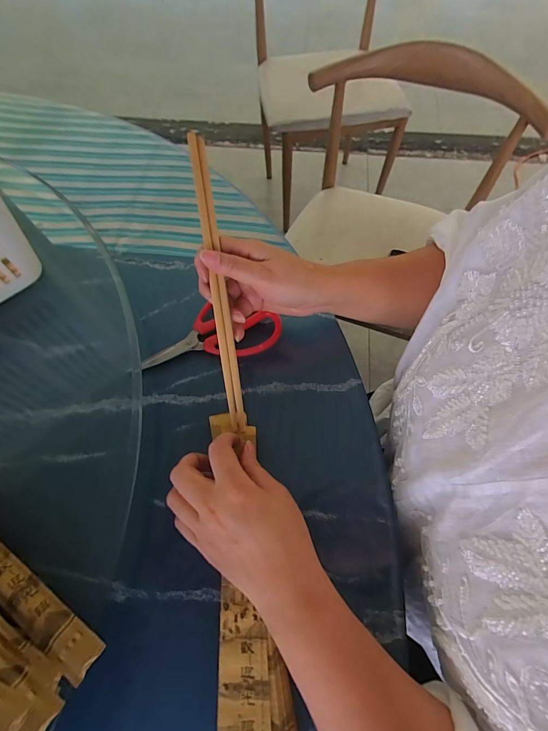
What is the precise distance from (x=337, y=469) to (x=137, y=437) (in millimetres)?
401

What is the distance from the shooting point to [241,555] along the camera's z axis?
24.2 centimetres

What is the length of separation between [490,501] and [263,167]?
191.5 centimetres

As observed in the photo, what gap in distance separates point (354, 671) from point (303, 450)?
1.449 feet

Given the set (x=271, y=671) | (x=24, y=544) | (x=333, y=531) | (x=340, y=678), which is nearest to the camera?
(x=340, y=678)

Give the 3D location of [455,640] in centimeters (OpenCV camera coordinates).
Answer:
(11.6, 17.6, 21.4)

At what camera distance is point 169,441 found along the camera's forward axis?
1.141 feet

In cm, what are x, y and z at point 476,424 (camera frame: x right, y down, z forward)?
(13.2, 3.9, 22.3)

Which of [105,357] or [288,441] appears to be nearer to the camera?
[105,357]

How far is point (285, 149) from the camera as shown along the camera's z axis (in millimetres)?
1394

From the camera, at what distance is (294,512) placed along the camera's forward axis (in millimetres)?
262

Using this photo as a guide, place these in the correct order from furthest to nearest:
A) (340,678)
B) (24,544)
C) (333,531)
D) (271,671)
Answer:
(333,531), (24,544), (271,671), (340,678)

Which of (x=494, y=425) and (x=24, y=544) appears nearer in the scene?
(x=494, y=425)

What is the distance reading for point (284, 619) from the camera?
22.2cm

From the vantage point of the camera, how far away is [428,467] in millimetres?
252

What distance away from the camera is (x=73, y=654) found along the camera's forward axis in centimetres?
23.7

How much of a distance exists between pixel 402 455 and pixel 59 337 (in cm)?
42.5

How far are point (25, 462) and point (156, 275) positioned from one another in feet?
0.806

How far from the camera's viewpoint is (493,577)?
0.199 meters

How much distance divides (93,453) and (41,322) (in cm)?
19.3

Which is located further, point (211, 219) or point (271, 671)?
point (211, 219)

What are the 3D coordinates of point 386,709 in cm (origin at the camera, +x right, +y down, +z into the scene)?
(6.7, 20.3, 19.8)

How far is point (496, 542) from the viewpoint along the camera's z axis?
204 mm
